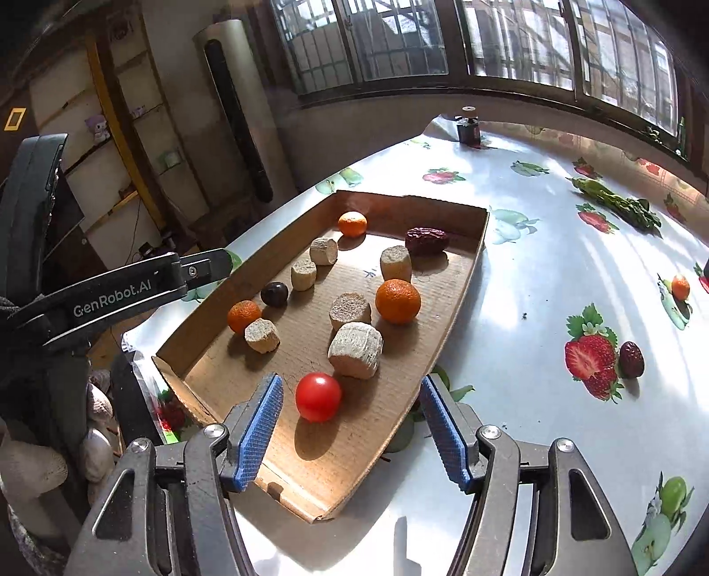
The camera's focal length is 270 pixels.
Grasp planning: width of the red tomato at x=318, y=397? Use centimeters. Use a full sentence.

The true width of the red tomato at x=318, y=397 is 2.9cm.

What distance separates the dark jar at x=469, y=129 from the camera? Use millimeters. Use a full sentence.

From the viewpoint of this photo, the dark jar at x=469, y=129 is 494mm away.

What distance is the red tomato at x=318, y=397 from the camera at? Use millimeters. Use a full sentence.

The camera sees the red tomato at x=318, y=397 at a depth of 157mm.

